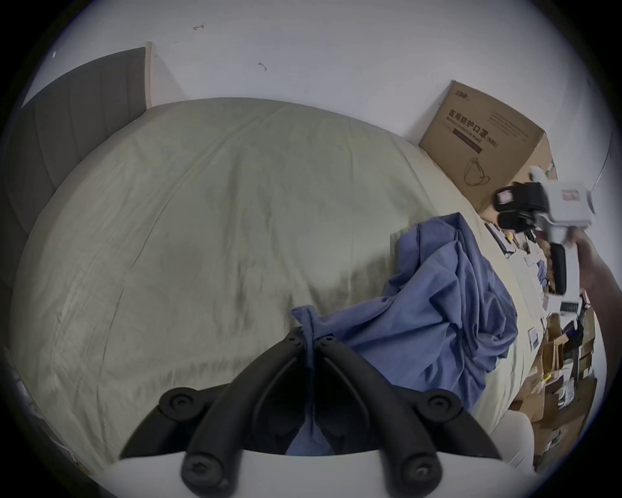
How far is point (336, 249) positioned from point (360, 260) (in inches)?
1.33

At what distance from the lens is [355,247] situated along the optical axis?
0.786 feet

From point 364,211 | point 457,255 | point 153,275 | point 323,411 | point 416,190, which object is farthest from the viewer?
point 416,190

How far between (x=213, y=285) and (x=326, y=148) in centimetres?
39.1

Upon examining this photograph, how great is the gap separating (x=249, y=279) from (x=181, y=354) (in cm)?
10.1

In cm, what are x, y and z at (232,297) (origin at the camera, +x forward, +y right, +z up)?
(16.4, -7.6, -4.6)

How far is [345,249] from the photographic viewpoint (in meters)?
0.234

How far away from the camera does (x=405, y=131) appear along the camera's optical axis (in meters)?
0.820

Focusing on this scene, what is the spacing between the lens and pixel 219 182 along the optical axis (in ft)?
0.822

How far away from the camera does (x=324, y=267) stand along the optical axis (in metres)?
0.211

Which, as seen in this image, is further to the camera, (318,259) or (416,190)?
(416,190)

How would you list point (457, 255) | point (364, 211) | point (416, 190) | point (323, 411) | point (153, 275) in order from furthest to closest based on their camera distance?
point (416, 190)
point (364, 211)
point (457, 255)
point (153, 275)
point (323, 411)

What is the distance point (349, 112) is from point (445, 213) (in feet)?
2.308

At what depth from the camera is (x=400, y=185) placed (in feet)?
1.301

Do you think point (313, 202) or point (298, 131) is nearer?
point (313, 202)

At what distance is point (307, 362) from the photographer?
84 millimetres

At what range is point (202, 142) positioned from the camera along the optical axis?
1.032ft

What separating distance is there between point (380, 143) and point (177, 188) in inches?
25.45

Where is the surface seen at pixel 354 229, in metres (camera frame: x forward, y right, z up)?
(0.260, 0.062, 0.029)

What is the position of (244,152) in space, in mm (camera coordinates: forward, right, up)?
(314, -132, 190)

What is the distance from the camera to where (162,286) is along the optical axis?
14.7 cm

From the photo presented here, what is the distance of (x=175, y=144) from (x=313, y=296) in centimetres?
43.2
